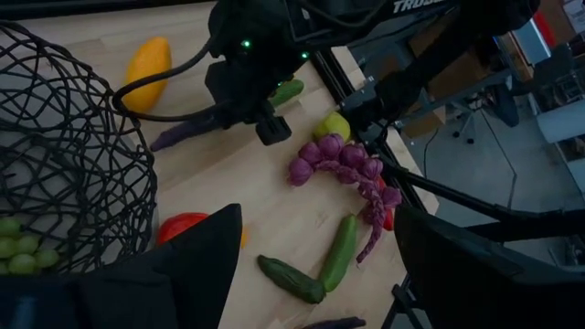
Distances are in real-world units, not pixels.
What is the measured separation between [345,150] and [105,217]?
0.41 meters

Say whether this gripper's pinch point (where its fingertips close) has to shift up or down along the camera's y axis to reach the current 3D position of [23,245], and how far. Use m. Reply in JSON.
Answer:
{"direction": "down", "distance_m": 0.062}

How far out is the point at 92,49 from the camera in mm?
405

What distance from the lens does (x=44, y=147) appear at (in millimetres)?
344

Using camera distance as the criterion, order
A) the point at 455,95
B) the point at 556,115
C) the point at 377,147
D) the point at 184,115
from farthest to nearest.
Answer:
the point at 556,115 > the point at 455,95 > the point at 377,147 > the point at 184,115

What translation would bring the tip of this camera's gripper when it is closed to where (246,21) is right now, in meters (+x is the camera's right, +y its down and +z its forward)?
(-0.059, -0.167, 0.190)

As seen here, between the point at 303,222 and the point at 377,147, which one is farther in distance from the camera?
the point at 377,147

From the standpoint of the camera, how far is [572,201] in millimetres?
5186

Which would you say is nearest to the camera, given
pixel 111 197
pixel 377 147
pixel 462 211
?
pixel 111 197

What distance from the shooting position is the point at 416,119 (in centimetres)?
252.6

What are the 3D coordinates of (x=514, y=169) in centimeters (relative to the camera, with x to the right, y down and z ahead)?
(342.7, 3.7, 456.7)

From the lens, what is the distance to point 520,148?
5008 mm

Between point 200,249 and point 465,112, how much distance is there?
168.89 inches

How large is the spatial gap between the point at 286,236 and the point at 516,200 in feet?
16.13

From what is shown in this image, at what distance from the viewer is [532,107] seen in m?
5.11

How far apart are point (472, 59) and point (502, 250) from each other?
2464 millimetres

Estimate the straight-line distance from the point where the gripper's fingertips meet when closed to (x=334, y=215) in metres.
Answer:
0.51

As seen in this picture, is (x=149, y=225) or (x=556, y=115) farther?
(x=556, y=115)

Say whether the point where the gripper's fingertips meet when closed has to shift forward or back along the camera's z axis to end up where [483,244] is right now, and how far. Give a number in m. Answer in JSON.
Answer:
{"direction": "back", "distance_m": 0.037}

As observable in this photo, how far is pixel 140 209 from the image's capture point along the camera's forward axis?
1.004 ft

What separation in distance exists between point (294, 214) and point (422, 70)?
0.36 meters

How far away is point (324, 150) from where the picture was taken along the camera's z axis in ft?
1.84

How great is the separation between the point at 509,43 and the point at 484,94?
1737 millimetres

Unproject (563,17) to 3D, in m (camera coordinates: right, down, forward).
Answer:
(1.936, -1.074, 2.112)

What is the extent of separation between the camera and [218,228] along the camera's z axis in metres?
0.08

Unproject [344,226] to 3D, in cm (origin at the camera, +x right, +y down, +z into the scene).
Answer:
(9.9, 11.8, 59.1)

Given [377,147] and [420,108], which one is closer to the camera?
[377,147]
